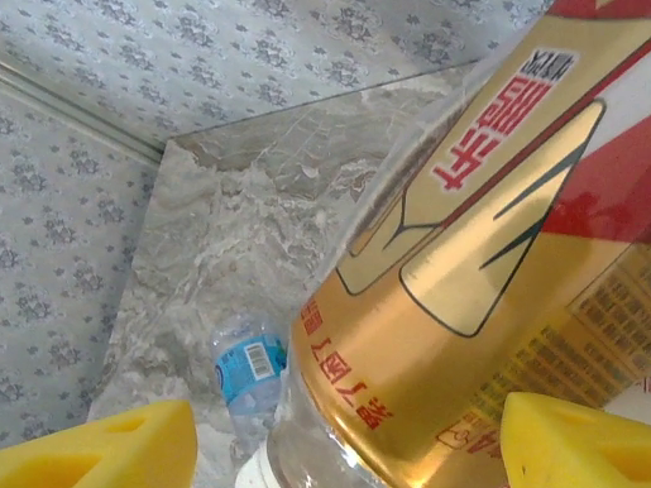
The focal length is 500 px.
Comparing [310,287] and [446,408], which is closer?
[446,408]

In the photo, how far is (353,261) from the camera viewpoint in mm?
120

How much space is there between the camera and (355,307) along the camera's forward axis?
0.355 feet

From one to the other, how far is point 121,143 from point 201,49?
0.32 metres

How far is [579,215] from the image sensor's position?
8.4 centimetres

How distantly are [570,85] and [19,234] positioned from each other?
781mm

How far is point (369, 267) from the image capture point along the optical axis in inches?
4.37

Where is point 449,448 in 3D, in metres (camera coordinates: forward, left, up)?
(0.099, -0.025, -0.041)

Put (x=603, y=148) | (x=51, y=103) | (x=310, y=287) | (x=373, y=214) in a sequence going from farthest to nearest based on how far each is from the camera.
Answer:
(x=51, y=103) → (x=310, y=287) → (x=373, y=214) → (x=603, y=148)

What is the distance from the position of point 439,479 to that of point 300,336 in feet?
0.14

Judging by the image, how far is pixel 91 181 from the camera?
79.2cm

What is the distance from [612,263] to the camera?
84 millimetres

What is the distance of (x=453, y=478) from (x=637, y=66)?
8.6cm

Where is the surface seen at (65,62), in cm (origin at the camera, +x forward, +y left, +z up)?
(66.3, 34.8, 24.3)

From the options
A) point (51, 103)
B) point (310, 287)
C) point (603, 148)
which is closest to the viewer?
point (603, 148)

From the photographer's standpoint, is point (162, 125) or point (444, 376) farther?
point (162, 125)

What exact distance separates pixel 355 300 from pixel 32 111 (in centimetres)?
77.7

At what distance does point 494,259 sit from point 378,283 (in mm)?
26

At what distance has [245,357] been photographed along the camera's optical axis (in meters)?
0.48

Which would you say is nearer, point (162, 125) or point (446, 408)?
point (446, 408)

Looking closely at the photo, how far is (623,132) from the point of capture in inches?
3.22

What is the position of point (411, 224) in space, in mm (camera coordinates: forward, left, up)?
(108, -19, 4)

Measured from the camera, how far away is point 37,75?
699mm
